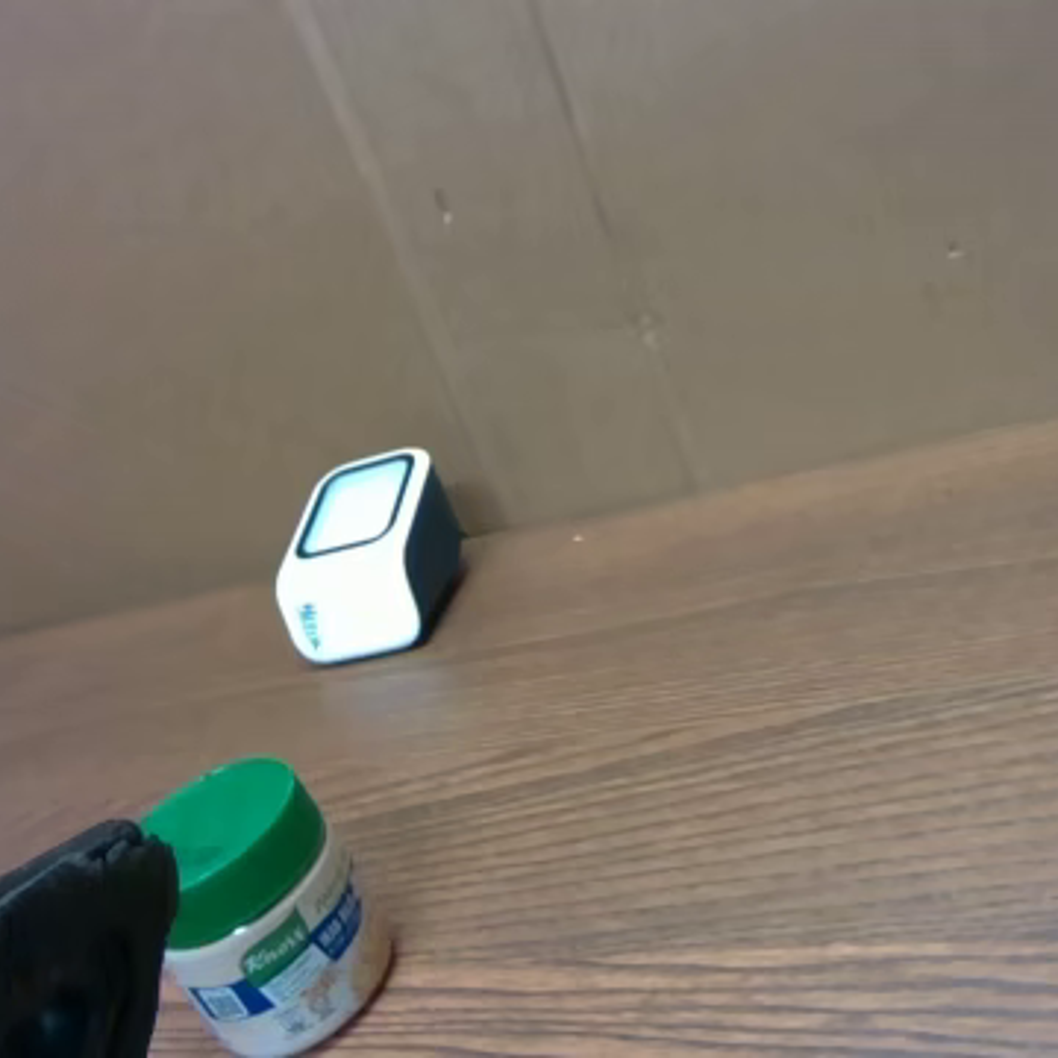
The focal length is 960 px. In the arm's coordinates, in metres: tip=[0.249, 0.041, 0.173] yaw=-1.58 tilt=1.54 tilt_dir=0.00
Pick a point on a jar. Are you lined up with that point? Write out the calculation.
Jar: at (274, 938)
Going straight down, the gripper lands: below the picture
Error right in the picture ≈ -0.175 m
Error up in the picture ≈ 0.144 m
Picture right, in the arm's axes = (cos(yaw), sin(yaw)) = (cos(-1.58), sin(-1.58)) = (-0.009, -1.000)
Picture up, in the arm's axes = (-sin(yaw), cos(yaw)) = (1.000, -0.009)
Move = error right × picture right + error up × picture up = -0.175 × (-0.009, -1.000) + 0.144 × (1.000, -0.009) = (0.146, 0.174) m
Goal = tip + move = (0.249, 0.041) + (0.146, 0.174) = (0.395, 0.215) m
Distance to move = √(0.146² + 0.174²) = 0.227 m
Lined up (within 0.02 m)? 0.227 ≥ 0.02, so no
